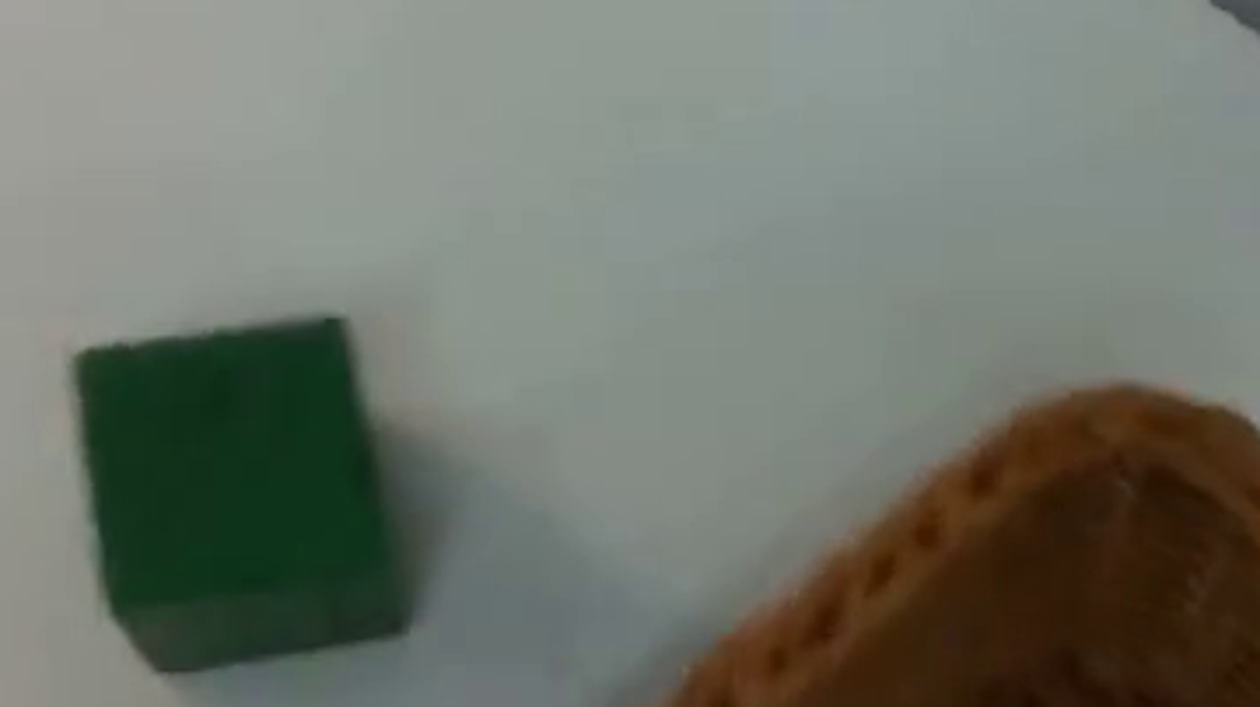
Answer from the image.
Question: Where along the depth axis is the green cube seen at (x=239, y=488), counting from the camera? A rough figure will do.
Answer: about 37 centimetres

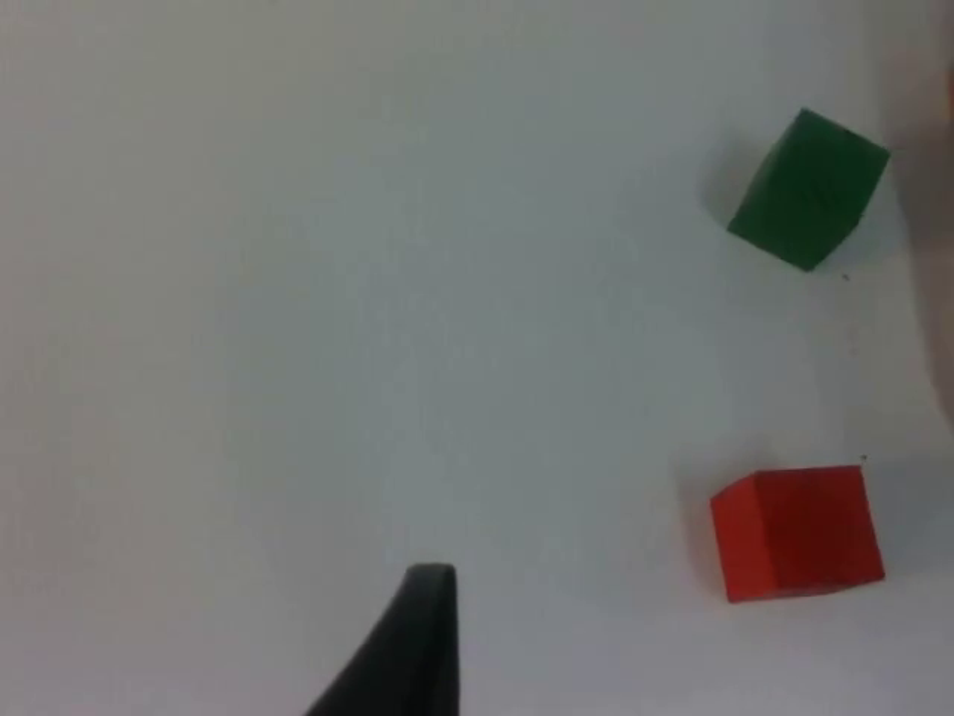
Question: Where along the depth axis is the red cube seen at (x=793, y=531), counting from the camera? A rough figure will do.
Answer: about 38 centimetres

